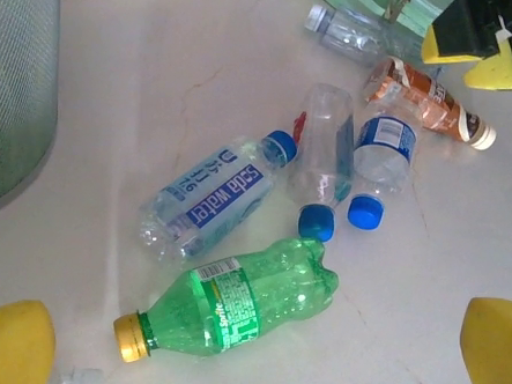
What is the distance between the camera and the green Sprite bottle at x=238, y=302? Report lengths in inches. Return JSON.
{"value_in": 12.0}
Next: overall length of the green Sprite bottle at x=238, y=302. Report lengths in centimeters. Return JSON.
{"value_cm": 15.4}
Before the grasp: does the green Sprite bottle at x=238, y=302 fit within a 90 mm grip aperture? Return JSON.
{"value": true}
